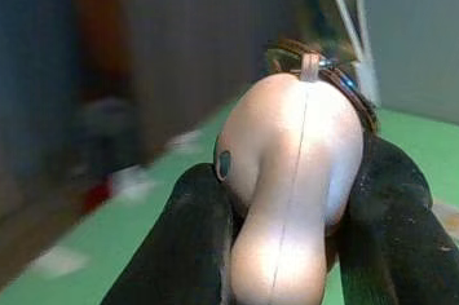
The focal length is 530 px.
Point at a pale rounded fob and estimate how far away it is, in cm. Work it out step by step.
Pixel: (286, 188)
Edge pixels: (223, 181), (340, 214)
Apparent span = √((340 - 223)² + (214 - 181)²) = 122 px
Physical span ≈ 1.8 cm
Distance from the camera = focal length · physical span / apparent span = 530 · 1.8 / 122 = 7.8 cm
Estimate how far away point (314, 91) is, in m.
0.083
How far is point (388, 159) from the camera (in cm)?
8.3
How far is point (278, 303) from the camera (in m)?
0.071
